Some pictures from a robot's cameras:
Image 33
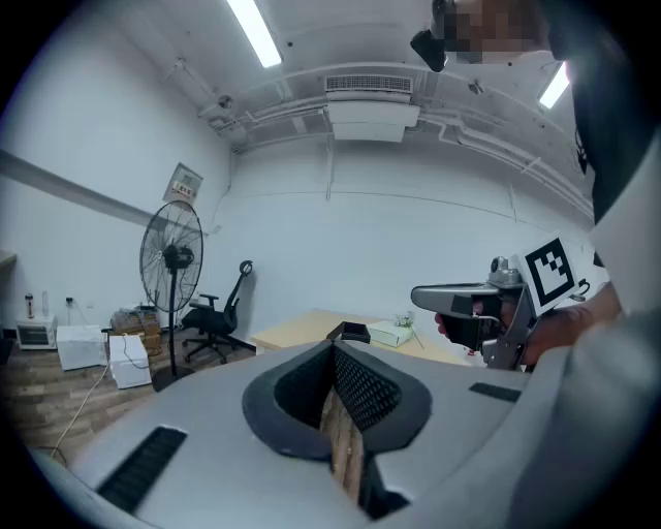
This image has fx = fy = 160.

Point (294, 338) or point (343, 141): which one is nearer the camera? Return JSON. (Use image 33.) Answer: {"answer": "point (294, 338)"}
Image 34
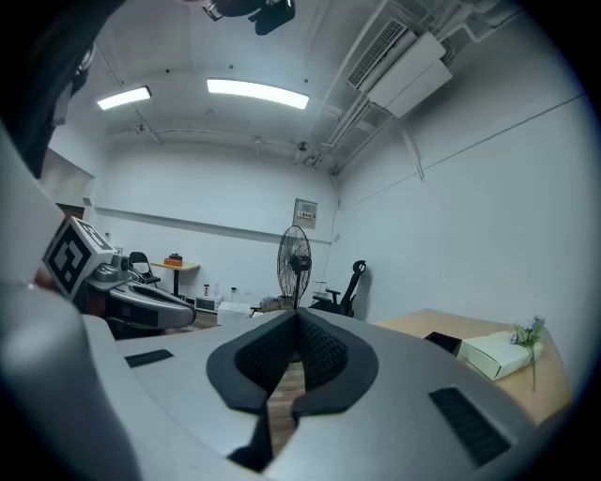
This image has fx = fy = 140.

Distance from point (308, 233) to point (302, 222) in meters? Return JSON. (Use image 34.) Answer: {"answer_m": 0.23}
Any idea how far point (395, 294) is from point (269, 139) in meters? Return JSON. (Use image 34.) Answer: {"answer_m": 2.97}
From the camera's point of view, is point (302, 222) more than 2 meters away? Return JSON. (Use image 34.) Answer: {"answer": true}
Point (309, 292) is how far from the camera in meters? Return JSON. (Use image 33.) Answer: {"answer_m": 1.65}
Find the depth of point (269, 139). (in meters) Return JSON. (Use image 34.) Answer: {"answer_m": 2.21}
